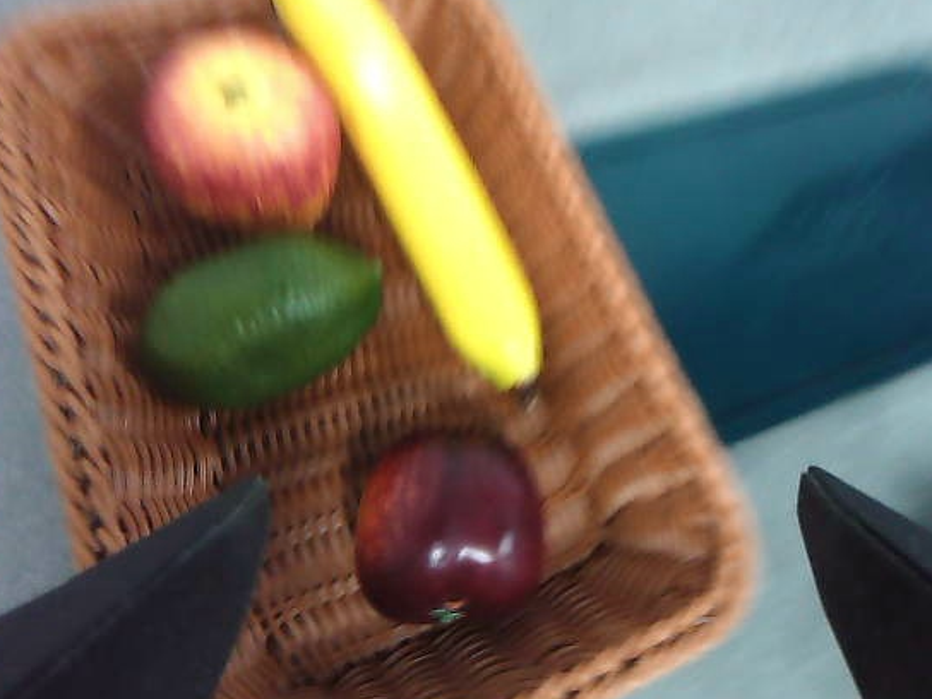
Operator: How far back from the lens is the red-yellow apple in centimetres? Round it. Tell me briefly.
Robot: The z-distance from the camera to the red-yellow apple is 27 cm.
Operator: Depth reading at the brown wicker basket in centimetres? Round it. Tell me briefly.
Robot: The brown wicker basket lies at roughly 25 cm from the camera.
Operator: How much distance separates the camera from the banana in centimetres? Round it. Tell me briefly.
Robot: From the lens, the banana is about 30 cm away.
Operator: how far away is the green fruit from the camera in this shot
Answer in centimetres. Round it. Tell me briefly.
Robot: The camera sees the green fruit at a depth of 26 cm.
Operator: Depth of the plum from the viewer in centimetres? Round it. Tell me briefly.
Robot: The plum appears at a camera distance of 24 cm.
Operator: The plum: how wide in centimetres? Round it. Tell me briefly.
Robot: Side to side, the width of the plum is about 6 cm.
